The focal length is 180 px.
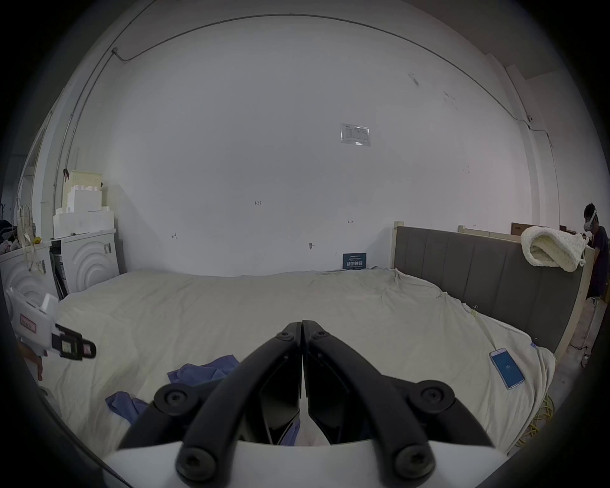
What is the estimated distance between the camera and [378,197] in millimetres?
1179

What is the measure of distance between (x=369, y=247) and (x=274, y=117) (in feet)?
3.696

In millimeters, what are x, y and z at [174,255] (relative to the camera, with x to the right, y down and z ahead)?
(-944, 83, 1080)

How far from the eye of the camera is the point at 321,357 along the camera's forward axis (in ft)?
0.237

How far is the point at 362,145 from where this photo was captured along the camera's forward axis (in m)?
1.115

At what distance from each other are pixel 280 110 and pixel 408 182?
1071 millimetres

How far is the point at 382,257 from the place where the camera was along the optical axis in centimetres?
124.5

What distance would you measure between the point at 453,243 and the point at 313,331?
0.835 m

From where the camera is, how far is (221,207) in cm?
107.8

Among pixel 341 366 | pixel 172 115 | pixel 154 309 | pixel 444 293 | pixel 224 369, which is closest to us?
pixel 341 366

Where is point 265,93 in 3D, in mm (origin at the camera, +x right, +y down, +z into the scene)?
(-286, -1079, 981)

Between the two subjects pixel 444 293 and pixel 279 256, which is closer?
pixel 444 293

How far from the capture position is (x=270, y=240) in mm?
1143

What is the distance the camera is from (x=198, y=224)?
1.073m

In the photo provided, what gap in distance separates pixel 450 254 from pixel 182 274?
1.564 m

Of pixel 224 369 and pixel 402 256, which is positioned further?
pixel 402 256

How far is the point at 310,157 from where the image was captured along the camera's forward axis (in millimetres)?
1094

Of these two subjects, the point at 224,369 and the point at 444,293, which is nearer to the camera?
the point at 224,369

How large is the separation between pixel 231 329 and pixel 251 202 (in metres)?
0.799

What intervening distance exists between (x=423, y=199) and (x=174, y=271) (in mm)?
1989

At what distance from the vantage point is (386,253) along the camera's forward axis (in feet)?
4.076

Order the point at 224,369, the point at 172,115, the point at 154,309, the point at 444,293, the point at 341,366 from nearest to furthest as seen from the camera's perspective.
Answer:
the point at 341,366, the point at 224,369, the point at 154,309, the point at 444,293, the point at 172,115

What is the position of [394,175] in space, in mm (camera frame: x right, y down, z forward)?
(653, -509, 1167)
